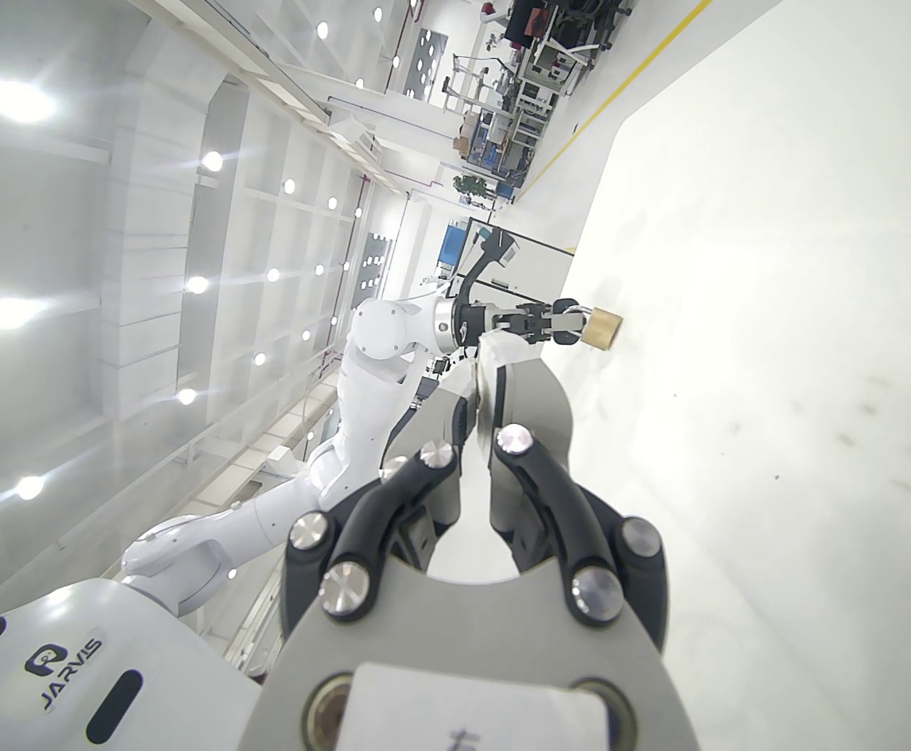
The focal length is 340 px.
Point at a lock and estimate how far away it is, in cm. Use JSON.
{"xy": [604, 328], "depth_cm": 40.3}
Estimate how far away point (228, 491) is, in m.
4.78
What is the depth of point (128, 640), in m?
0.32
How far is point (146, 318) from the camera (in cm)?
325.8
